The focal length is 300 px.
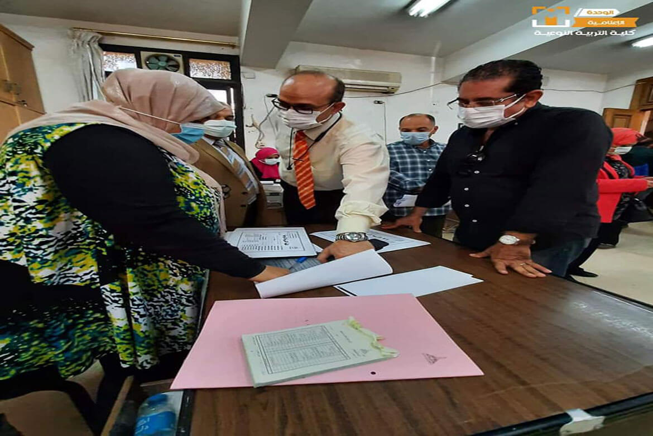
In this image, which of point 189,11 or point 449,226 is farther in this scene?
point 449,226

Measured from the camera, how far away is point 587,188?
917 mm

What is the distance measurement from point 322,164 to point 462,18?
324 cm

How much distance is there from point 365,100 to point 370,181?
392 centimetres

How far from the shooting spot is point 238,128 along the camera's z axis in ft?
13.8

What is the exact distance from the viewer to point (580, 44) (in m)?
3.52

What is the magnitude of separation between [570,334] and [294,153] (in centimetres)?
117

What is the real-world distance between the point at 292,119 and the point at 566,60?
580cm

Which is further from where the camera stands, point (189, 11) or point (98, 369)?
point (189, 11)

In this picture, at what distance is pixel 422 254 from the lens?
3.31ft

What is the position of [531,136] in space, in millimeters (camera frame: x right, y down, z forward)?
(703, -281, 1029)

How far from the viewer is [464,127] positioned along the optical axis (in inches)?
50.8

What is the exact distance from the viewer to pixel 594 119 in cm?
93

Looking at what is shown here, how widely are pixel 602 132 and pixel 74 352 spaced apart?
1.59m

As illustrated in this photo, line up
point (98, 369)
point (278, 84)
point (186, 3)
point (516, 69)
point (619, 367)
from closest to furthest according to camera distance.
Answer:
point (619, 367) < point (516, 69) < point (98, 369) < point (186, 3) < point (278, 84)

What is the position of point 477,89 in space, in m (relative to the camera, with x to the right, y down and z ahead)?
(0.55, -0.47, 1.09)

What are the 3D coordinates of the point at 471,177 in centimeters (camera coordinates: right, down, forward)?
(57, -16, 118)

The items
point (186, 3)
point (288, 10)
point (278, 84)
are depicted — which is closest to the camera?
point (288, 10)

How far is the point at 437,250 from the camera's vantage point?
1.06m

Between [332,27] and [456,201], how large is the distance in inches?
132

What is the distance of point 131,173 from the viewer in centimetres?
61

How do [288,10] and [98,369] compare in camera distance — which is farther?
[288,10]

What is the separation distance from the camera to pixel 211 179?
94 cm
